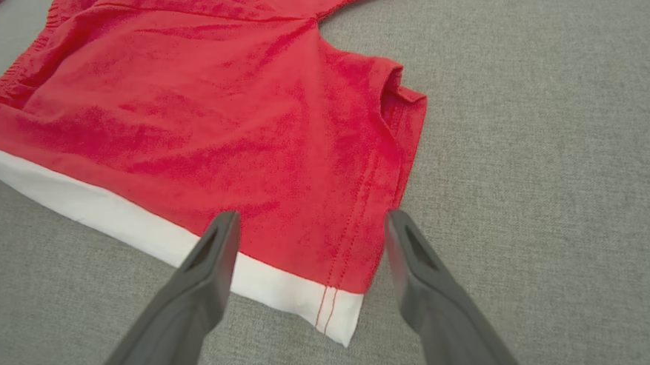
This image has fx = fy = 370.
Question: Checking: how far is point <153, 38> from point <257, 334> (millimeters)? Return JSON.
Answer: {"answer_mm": 212}

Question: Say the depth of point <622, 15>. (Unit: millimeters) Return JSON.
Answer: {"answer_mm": 230}

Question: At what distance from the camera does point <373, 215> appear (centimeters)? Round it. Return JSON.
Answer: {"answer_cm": 17}

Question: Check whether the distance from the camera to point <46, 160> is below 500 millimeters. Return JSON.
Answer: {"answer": true}

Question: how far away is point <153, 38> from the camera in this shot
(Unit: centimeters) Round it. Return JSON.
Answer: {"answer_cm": 25}

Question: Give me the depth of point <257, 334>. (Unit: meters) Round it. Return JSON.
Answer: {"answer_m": 0.17}

